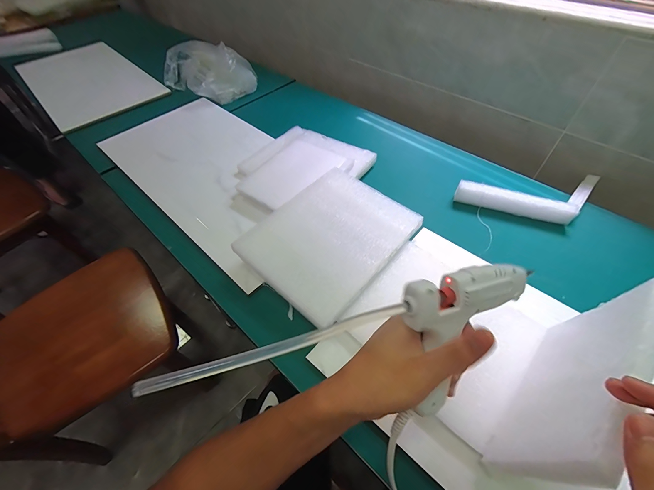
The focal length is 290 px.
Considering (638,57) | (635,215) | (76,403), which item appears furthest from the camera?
(76,403)

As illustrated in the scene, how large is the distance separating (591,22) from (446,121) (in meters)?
0.331

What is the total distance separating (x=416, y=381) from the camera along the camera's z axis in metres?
0.204

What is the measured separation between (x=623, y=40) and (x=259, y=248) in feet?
2.323

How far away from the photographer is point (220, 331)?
1.255 m

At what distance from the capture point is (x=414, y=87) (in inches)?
33.52

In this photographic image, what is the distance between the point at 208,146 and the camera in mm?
852

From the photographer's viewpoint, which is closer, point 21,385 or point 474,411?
point 474,411

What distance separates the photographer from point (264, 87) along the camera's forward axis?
89.0cm

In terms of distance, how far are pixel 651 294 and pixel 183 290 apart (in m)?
1.472

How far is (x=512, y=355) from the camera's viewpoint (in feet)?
1.194

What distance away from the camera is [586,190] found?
56.7cm

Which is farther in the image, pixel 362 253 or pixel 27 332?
pixel 27 332

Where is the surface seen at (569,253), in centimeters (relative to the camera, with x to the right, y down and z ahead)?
(41.7, 1.4, 50.6)

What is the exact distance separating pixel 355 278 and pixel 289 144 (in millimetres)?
370

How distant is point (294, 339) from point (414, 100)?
0.887 metres

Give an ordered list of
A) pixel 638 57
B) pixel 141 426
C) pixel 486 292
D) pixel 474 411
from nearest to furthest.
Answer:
1. pixel 486 292
2. pixel 474 411
3. pixel 638 57
4. pixel 141 426

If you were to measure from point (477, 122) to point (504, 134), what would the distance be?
72 millimetres

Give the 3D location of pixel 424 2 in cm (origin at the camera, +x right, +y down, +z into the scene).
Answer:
(22.5, -56.0, 68.1)

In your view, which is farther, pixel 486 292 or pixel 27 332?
pixel 27 332

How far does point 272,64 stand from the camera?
114.1cm

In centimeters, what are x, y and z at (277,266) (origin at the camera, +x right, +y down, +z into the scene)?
(-7.1, 3.1, 42.4)

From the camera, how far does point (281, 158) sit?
1.976 feet
